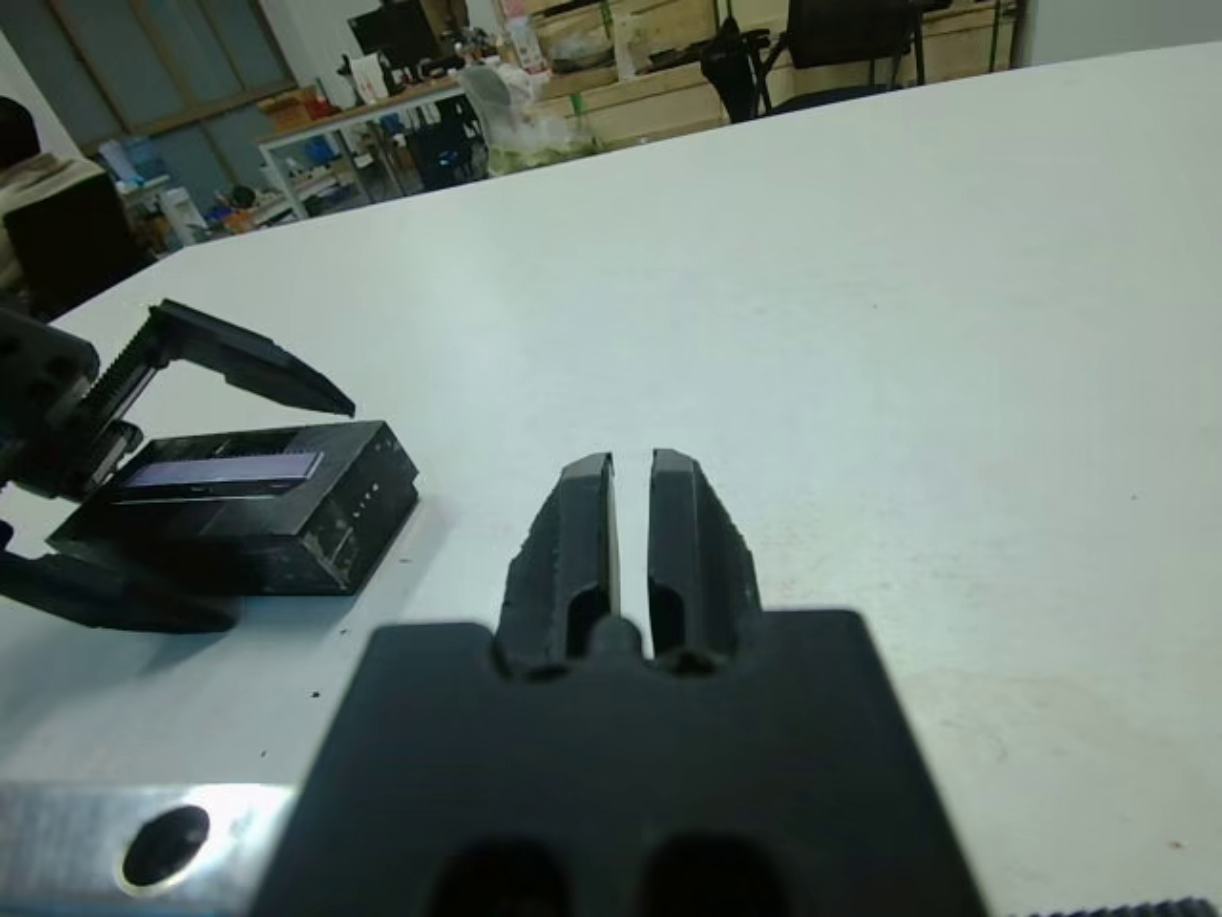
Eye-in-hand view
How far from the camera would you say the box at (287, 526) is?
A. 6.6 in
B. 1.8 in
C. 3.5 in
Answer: A. 6.6 in
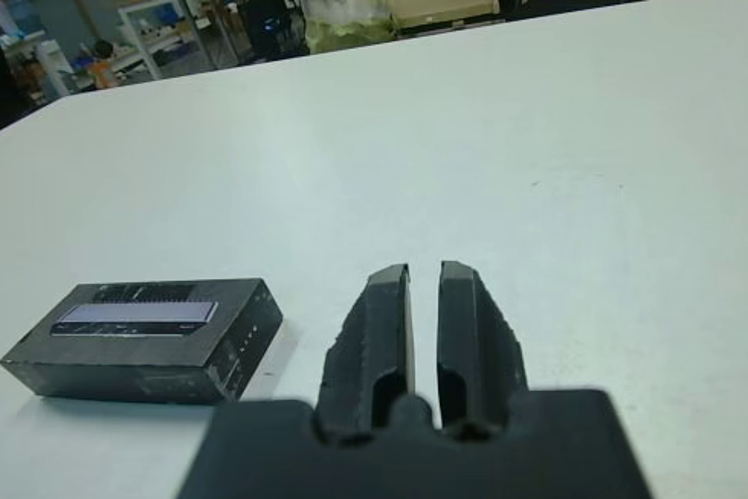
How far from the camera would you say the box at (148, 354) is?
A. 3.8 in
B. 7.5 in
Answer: B. 7.5 in
